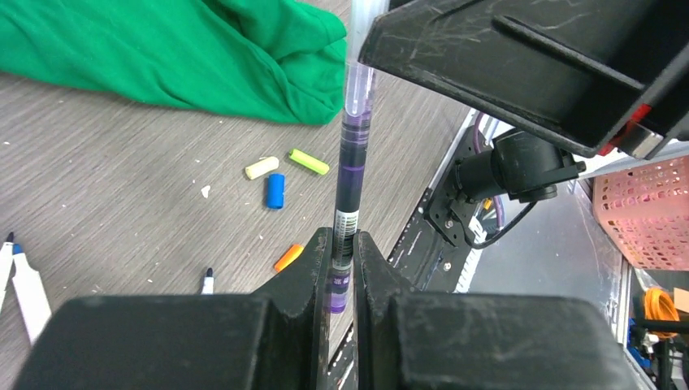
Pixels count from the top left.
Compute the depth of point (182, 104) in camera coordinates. 293 mm
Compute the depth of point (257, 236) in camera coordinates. 318 mm
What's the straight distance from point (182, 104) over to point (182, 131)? 23 mm
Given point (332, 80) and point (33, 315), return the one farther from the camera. point (332, 80)
